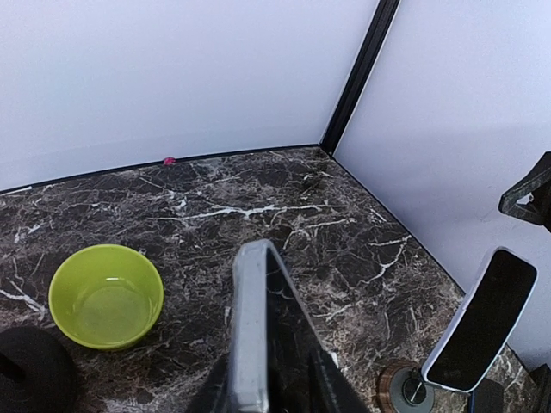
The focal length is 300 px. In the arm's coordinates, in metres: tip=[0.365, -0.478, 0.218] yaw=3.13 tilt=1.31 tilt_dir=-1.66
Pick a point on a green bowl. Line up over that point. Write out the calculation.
Green bowl: at (106, 294)
Going straight down, the gripper lands at: (275, 364)
Error right in the image ≈ -0.128 m
Error up in the image ≈ 0.115 m
Image right, in the arm's axes = (cos(yaw), sin(yaw)) = (cos(3.13), sin(3.13)) = (-1.000, 0.012)
Image up, in the arm's axes = (-sin(yaw), cos(yaw)) = (-0.012, -1.000)
Move = error right · image right + error up · image up = -0.128 · (-1.000, 0.012) + 0.115 · (-0.012, -1.000) = (0.127, -0.117) m
New position = tip + move = (0.365, -0.478) + (0.127, -0.117) = (0.492, -0.595) m
Distance to move = √(0.127² + (-0.117)²) = 0.173 m
Lined up to begin with (within 0.02 m)? 0.173 ≥ 0.02, so no
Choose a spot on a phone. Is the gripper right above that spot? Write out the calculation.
Phone: at (479, 330)
Going straight down, the gripper lands at: (275, 364)
Error right in the image ≈ 0.227 m
Error up in the image ≈ 0.056 m
Image right, in the arm's axes = (cos(yaw), sin(yaw)) = (cos(3.13), sin(3.13)) = (-1.000, 0.012)
Image up, in the arm's axes = (-sin(yaw), cos(yaw)) = (-0.012, -1.000)
Move = error right · image right + error up · image up = 0.227 · (-1.000, 0.012) + 0.056 · (-0.012, -1.000) = (-0.228, -0.053) m
New position = tip + move = (0.365, -0.478) + (-0.228, -0.053) = (0.137, -0.531) m
Distance to move = √((-0.228)² + (-0.053)²) = 0.234 m
Lined up (within 0.02 m)? 0.234 ≥ 0.02, so no
